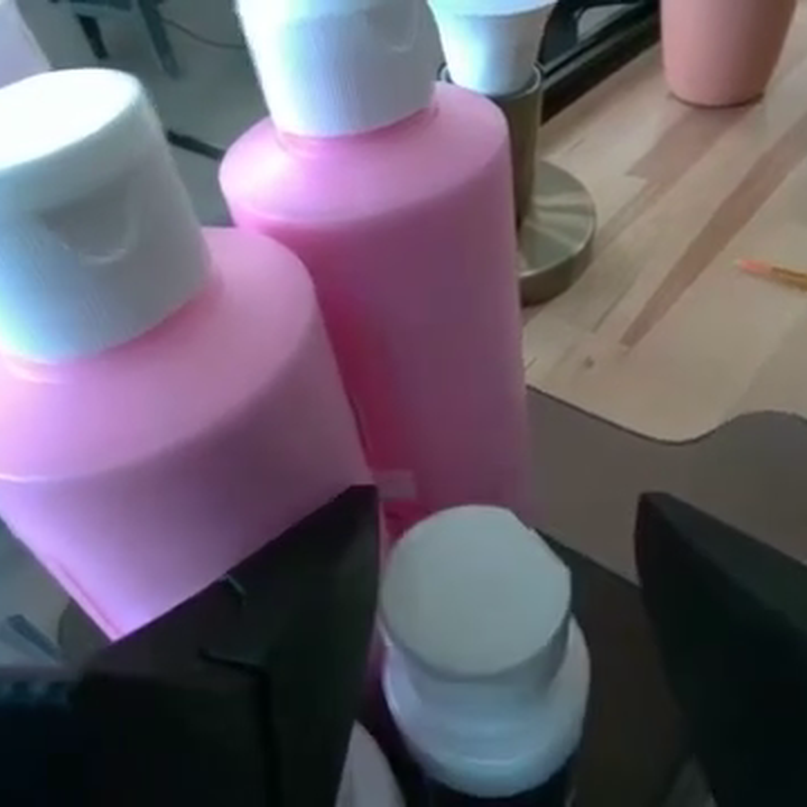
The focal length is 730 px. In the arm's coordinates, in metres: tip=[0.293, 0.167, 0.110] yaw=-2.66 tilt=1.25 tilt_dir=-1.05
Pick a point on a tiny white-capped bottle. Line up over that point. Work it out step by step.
Tiny white-capped bottle: pixel (485, 639)
Going straight down, the gripper lands at: (513, 535)
Gap right in the image ≈ -0.004 m
Gap up in the image ≈ -0.021 m
Image right, in the arm's axes = (cos(yaw), sin(yaw)) = (cos(-2.66), sin(-2.66)) = (-0.886, -0.463)
Image up, in the arm's axes = (-sin(yaw), cos(yaw)) = (0.463, -0.886)
Move = gap right · image right + gap up · image up = -0.004 · (-0.886, -0.463) + (-0.021) · (0.463, -0.886) = (-0.006, 0.020) m
Target = tip + move = (0.293, 0.167) + (-0.006, 0.020) = (0.287, 0.187) m
Length of the move = √((-0.006)² + 0.020²) = 0.021 m
Lined up to begin with (within 0.02 m)? 0.021 ≥ 0.02, so no
